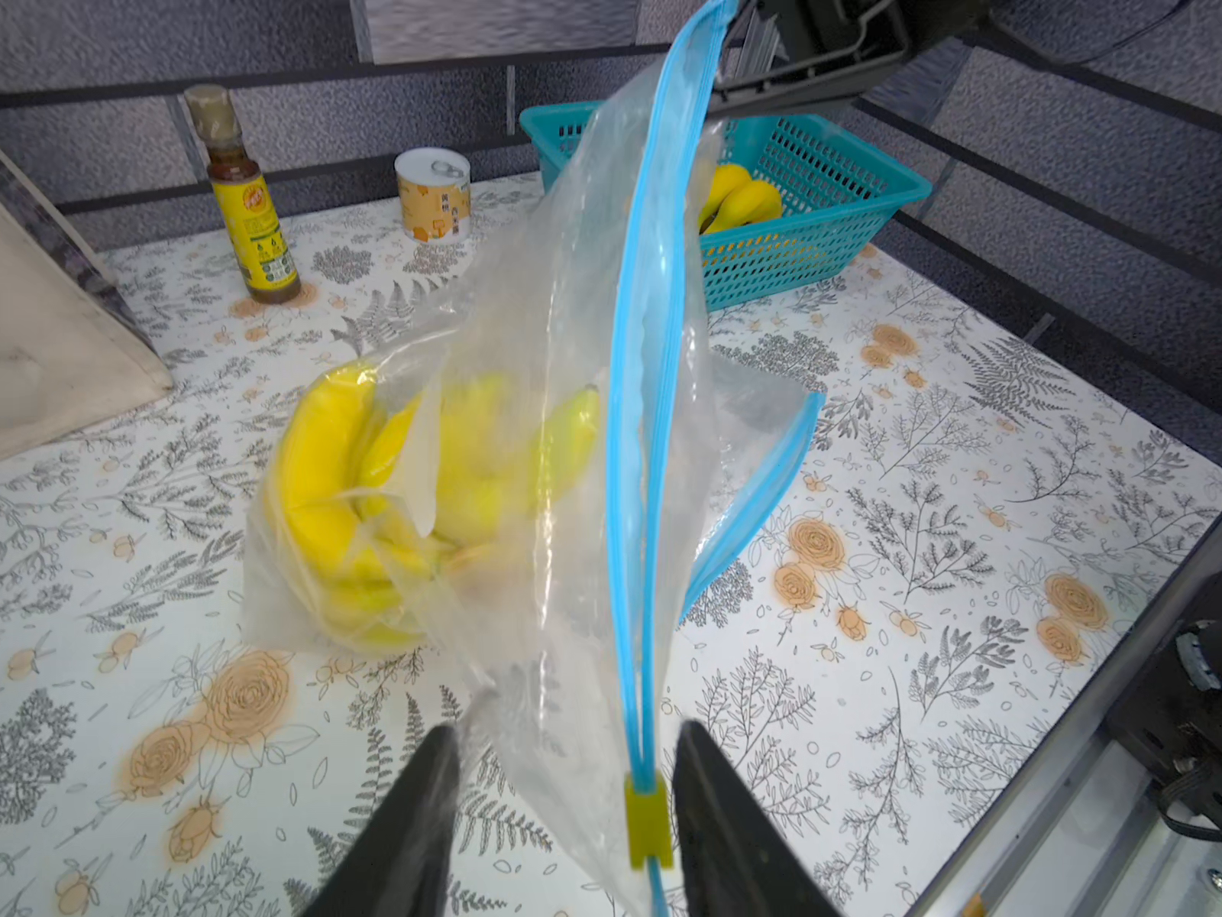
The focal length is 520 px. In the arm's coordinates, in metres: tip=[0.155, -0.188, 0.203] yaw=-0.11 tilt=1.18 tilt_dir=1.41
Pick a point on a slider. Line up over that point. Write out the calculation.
Slider: pixel (650, 821)
Where the gripper would land: (518, 853)
Error right in the image ~ 0.013 m
Error up in the image ~ -0.013 m, ignoring height (the point only appears above the landing spot because of the viewpoint)
Image right, in the arm's axes = (cos(yaw), sin(yaw)) = (cos(-0.11), sin(-0.11)) = (0.994, -0.110)
Image up, in the arm's axes = (-sin(yaw), cos(yaw)) = (0.110, 0.994)
Move = error right * image right + error up * image up = 0.013 * (0.994, -0.110) + (-0.013) * (0.110, 0.994) = (0.011, -0.014) m
Goal = tip + move = (0.155, -0.188) + (0.011, -0.014) = (0.166, -0.202) m
Distance to move = sqrt(0.011**2 + (-0.014)**2) = 0.018 m
Lined up to begin with (within 0.02 m)? 0.018 < 0.02, so yes
